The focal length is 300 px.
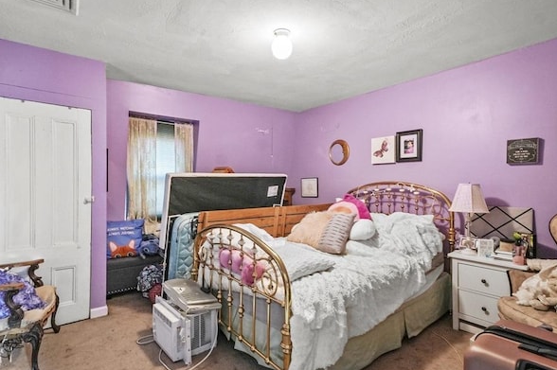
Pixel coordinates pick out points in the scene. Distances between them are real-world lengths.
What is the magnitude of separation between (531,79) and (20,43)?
14.7 ft

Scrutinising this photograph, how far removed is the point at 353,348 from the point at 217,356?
3.38 feet

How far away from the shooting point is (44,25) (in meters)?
2.30

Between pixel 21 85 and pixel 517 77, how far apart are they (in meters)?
4.40

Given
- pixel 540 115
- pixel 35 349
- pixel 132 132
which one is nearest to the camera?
pixel 35 349

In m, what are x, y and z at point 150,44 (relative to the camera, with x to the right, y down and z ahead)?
(-1.11, -1.22, 2.58)

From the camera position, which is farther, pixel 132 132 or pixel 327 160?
pixel 327 160

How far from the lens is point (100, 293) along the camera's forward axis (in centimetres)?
302

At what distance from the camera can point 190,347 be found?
220 cm

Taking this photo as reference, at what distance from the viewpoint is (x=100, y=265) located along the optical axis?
3.03 m

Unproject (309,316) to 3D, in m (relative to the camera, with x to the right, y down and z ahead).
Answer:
(0.17, 0.73, 1.63)

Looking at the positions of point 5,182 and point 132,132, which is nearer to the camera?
point 5,182

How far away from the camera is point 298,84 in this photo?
11.7ft

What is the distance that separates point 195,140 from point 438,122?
121 inches

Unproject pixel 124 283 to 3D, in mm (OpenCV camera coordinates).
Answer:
(-1757, 1126, 3457)

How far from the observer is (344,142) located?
4162 millimetres

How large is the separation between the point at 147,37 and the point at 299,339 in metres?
2.52

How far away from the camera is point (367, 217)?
10.3 ft

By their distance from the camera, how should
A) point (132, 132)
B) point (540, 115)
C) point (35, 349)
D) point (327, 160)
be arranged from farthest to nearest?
point (327, 160) > point (132, 132) > point (540, 115) > point (35, 349)

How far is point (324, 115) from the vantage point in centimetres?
452

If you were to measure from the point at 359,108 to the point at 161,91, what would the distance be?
2.61m

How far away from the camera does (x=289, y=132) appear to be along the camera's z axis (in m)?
4.98

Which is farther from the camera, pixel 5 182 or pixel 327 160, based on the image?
pixel 327 160
